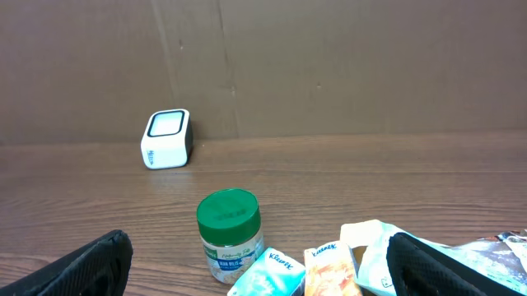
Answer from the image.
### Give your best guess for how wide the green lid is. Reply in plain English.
About 60mm.

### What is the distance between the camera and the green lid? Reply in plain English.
The depth is 268mm.

